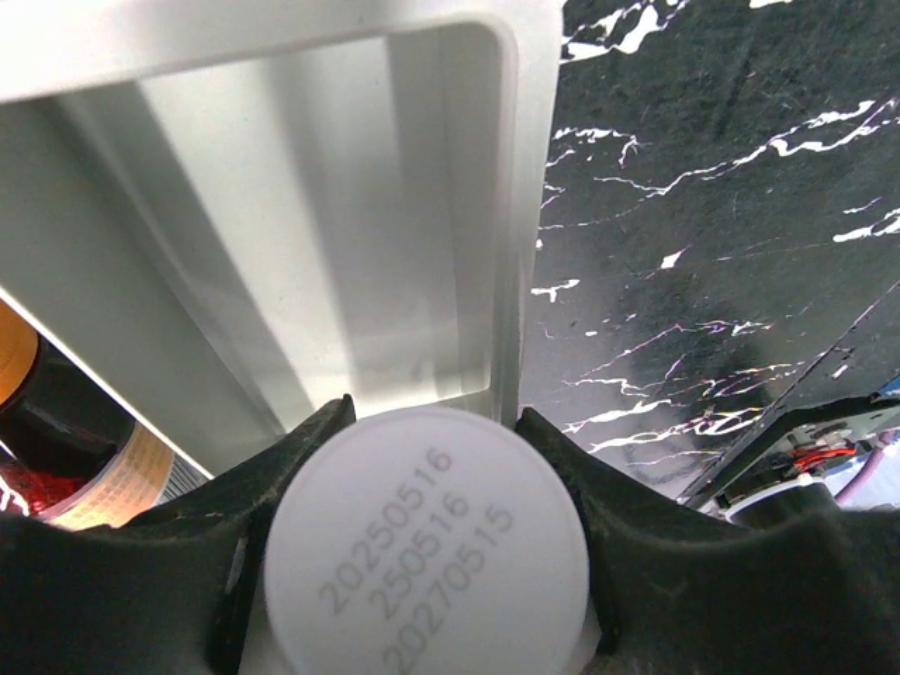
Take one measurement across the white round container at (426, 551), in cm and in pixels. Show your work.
Actual size: about 4.0 cm
Opposite edges: (269, 541), (584, 541)
Size in pixels = 584 - 269 = 315 px
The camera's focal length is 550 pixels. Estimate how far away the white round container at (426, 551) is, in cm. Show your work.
Distance from the camera = focal length * actual size / size in pixels = 550 * 4.0 / 315 = 7.0 cm
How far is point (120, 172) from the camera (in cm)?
9.8
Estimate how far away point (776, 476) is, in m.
0.340
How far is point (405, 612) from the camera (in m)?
0.064
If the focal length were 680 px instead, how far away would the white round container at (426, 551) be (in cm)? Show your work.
Distance from the camera = focal length * actual size / size in pixels = 680 * 4.0 / 315 = 8.6 cm
